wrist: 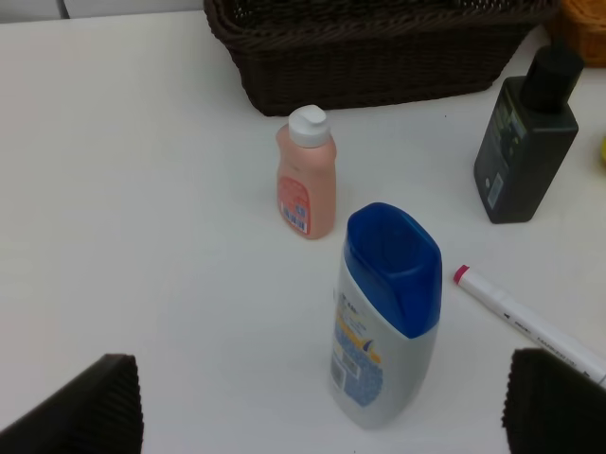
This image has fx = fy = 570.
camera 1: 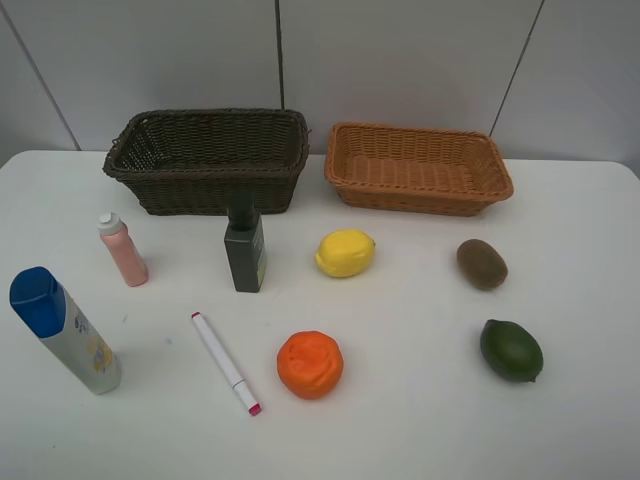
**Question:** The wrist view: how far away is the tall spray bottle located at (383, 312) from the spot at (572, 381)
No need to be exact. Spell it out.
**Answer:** sixteen centimetres

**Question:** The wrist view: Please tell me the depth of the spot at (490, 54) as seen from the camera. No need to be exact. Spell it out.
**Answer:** fifty-one centimetres

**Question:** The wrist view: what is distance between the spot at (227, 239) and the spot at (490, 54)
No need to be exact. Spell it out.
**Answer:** twenty-eight centimetres

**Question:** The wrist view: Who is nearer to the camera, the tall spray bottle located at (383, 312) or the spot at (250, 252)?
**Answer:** the tall spray bottle located at (383, 312)

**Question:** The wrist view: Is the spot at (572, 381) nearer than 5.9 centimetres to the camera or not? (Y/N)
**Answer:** N

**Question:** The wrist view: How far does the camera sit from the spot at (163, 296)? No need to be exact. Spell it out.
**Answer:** forty-three centimetres

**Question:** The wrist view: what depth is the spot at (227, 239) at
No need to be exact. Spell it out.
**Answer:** forty-six centimetres

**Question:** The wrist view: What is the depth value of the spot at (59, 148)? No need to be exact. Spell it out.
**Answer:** fifty-one centimetres

